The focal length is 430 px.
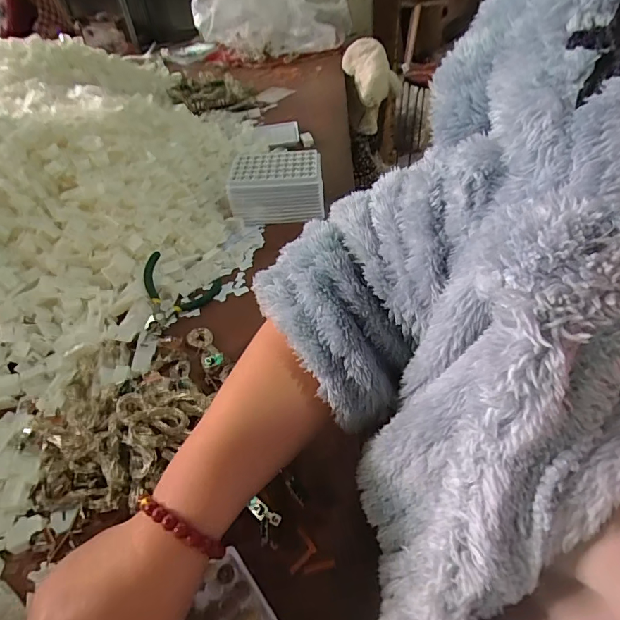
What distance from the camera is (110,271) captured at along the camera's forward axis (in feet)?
1.648

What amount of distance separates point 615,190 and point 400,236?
0.132 m

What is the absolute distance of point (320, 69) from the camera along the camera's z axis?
133.8cm

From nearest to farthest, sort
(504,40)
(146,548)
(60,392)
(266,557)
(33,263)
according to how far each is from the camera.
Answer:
(504,40)
(146,548)
(266,557)
(60,392)
(33,263)

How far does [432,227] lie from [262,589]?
0.851 ft

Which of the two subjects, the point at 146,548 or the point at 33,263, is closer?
the point at 146,548

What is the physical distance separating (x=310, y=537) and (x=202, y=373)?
0.631 feet

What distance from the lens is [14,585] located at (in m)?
0.306

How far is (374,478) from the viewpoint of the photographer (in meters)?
0.271

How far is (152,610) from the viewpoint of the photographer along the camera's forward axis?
222 mm

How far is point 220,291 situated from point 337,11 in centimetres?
148.1

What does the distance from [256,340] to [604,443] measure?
0.696ft

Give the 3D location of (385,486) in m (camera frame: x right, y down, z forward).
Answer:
(0.046, 0.108, 0.265)

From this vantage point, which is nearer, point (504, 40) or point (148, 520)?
point (504, 40)

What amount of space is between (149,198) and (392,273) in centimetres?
43.0

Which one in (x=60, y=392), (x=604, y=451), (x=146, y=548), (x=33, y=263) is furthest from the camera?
(x=33, y=263)

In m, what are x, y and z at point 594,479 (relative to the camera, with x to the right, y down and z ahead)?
(0.097, 0.057, 0.147)

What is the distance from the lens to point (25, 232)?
0.531 m

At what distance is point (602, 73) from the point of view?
14.7 centimetres

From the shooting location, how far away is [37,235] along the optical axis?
1.702ft

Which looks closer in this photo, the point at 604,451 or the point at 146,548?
the point at 604,451

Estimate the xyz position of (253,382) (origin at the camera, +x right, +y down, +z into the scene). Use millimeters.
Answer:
(-37, 48, 283)

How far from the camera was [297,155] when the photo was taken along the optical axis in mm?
649
